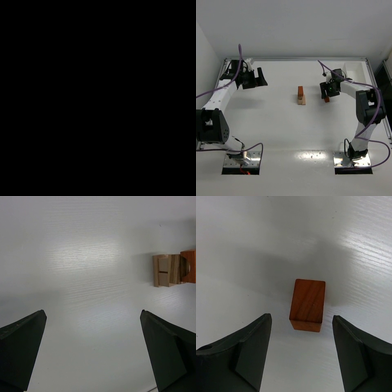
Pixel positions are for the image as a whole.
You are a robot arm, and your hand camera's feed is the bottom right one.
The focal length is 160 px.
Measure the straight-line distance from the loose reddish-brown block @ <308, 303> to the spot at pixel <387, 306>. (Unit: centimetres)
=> 8.1
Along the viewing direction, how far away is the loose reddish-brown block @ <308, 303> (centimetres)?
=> 14.5
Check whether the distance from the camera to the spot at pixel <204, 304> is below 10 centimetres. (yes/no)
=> No.
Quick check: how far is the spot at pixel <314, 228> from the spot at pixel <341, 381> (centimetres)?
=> 18.1
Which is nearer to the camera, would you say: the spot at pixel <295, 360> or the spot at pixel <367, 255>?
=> spot at pixel <367, 255>
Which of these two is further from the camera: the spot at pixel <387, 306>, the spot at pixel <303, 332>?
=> spot at pixel <303, 332>
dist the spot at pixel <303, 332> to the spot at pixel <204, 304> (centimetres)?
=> 11.8
